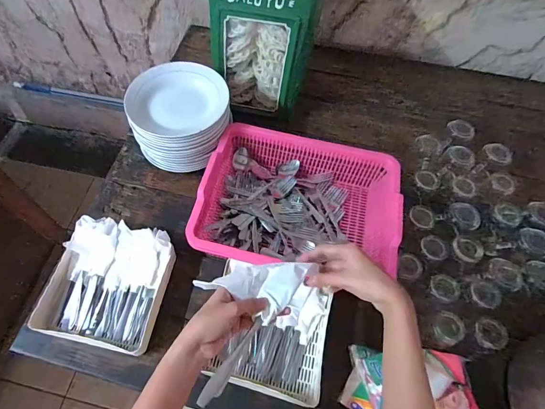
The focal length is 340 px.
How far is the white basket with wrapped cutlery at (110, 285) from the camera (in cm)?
65.6
